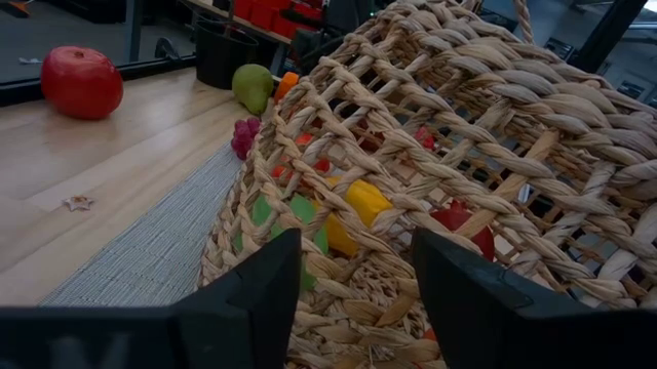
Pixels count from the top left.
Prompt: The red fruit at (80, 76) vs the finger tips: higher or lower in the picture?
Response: higher

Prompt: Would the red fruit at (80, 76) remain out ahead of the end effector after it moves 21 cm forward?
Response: yes

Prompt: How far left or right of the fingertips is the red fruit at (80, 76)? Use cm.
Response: left 29.4 cm

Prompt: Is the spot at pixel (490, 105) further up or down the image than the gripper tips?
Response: up

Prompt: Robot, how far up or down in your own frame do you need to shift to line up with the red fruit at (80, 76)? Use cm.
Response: up 4.4 cm

